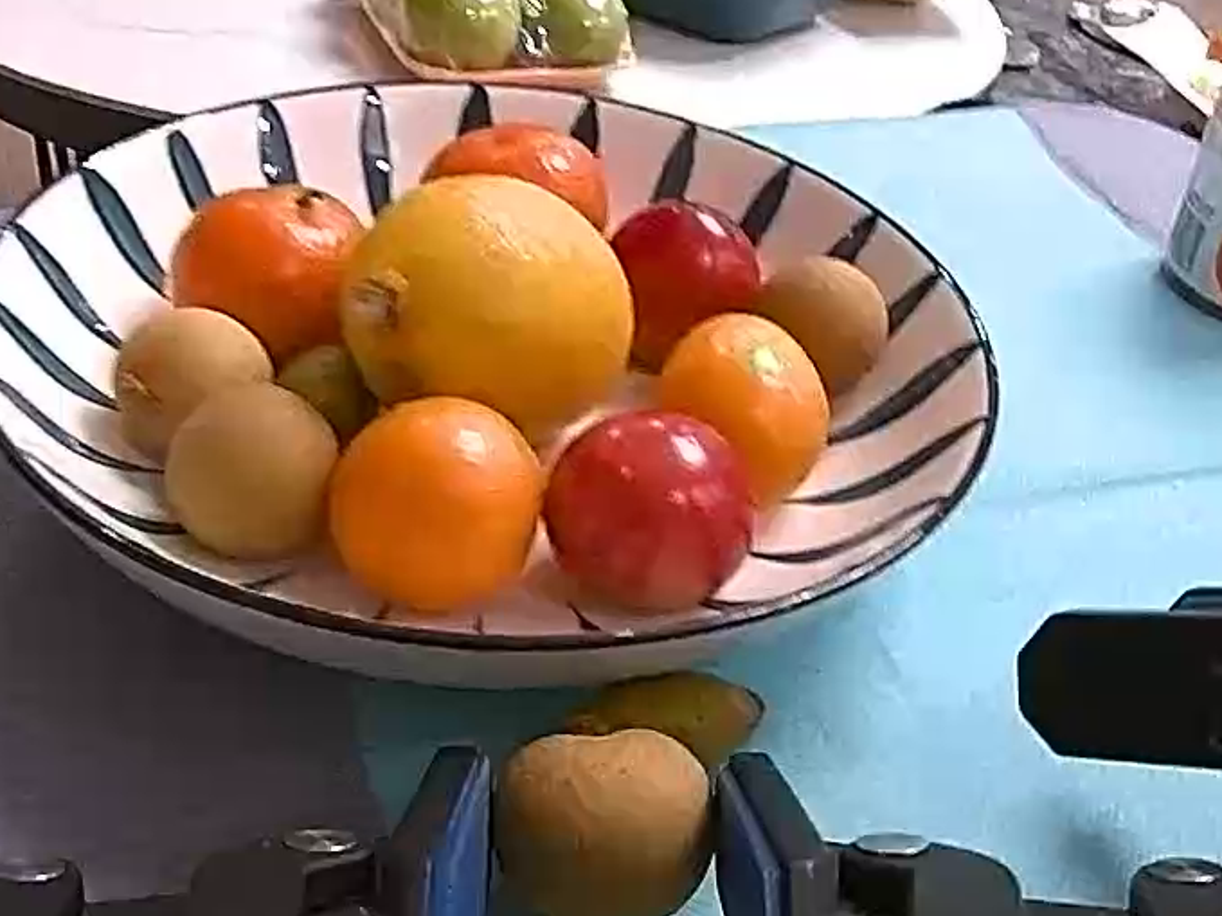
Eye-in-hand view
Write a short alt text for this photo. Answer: Gripper holding fruit near a fruit bowl
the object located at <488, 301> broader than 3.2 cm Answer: Yes.
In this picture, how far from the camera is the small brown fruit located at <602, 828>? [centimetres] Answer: About 14.0 cm.
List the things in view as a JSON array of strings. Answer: ["striped bowl", "orange fruits", "red fruits", "large yellow fruit", "brown fruits", "gripper jaws", "light blue table covering", "wrapped green fruits", "can"]
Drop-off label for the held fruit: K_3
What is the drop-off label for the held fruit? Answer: K_3
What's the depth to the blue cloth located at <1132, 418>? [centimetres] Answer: About 29.1 cm.
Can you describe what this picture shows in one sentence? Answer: A gripper holds a small brown fruit in front of a striped bowl filled with orange, red, yellow and brown fruit on a table.
